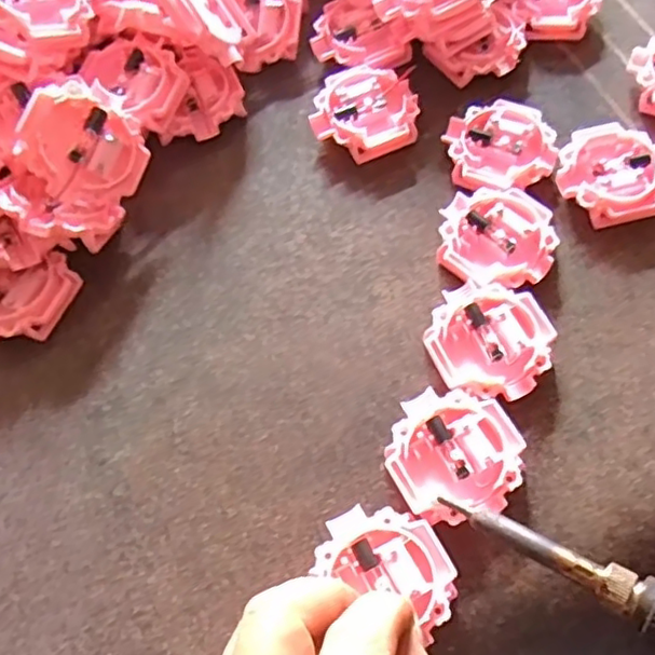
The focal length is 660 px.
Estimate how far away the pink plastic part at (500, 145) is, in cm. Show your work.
Opposite edges: (441, 140), (556, 140)
Physical span ≈ 5.7 cm
Apparent span = 556 - 441 = 115 px
Depth = focal length * physical span / apparent span = 660 * 5.7 / 115 = 32.7 cm
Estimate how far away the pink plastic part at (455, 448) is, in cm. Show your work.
Opposite edges: (384, 449), (525, 449)
Physical span ≈ 5.8 cm
Apparent span = 525 - 384 = 141 px
Depth = focal length * physical span / apparent span = 660 * 5.8 / 141 = 27.1 cm
